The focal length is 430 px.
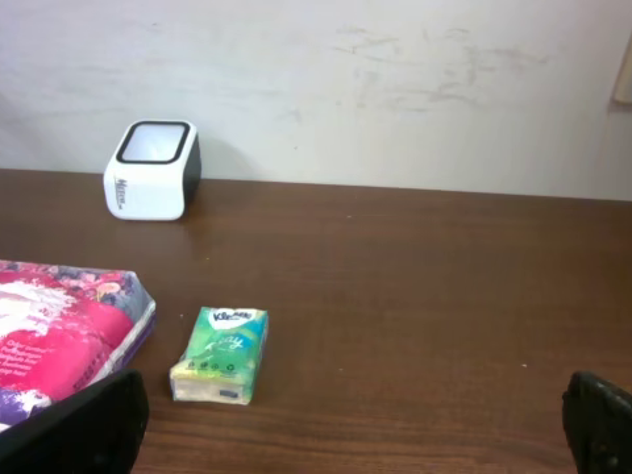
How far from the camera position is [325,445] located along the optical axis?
26.8cm

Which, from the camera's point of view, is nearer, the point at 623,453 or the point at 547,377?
the point at 623,453

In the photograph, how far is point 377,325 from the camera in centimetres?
36.3

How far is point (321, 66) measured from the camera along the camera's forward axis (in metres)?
0.55

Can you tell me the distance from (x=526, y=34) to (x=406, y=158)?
8.36 inches

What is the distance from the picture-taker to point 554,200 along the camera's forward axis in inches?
23.29

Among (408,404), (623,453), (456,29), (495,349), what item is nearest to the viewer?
(623,453)

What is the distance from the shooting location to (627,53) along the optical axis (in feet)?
1.61

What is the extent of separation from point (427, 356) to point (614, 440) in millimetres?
267

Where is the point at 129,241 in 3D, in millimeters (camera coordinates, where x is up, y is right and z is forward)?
(-5, -203, 487)

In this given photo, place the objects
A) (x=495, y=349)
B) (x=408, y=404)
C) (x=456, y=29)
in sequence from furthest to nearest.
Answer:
1. (x=456, y=29)
2. (x=495, y=349)
3. (x=408, y=404)

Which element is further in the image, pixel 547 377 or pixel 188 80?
pixel 188 80

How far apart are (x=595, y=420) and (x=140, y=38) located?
62.5cm

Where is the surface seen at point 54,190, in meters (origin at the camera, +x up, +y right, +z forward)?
(0.063, -0.351, 0.605)

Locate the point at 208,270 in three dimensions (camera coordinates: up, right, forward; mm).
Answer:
(-33, -106, 437)

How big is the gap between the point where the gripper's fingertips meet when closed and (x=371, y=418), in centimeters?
21.1

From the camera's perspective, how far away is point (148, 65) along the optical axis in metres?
0.57

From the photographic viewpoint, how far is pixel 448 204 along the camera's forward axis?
1.899 feet

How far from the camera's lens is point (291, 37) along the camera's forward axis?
537mm

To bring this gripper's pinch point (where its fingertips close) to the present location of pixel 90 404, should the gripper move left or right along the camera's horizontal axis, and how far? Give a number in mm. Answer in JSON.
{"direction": "left", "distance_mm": 48}

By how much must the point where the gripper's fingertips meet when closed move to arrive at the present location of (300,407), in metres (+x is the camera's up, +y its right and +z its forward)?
(-0.082, -0.018, 0.199)

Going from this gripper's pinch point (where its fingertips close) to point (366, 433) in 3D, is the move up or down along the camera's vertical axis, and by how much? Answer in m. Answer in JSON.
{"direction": "down", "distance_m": 0.093}

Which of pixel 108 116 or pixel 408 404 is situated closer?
pixel 408 404

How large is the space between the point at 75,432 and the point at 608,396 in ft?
0.31

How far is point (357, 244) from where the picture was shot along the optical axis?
1.587 ft

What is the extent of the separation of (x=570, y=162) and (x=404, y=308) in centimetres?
38.0

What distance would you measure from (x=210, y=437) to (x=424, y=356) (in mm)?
166
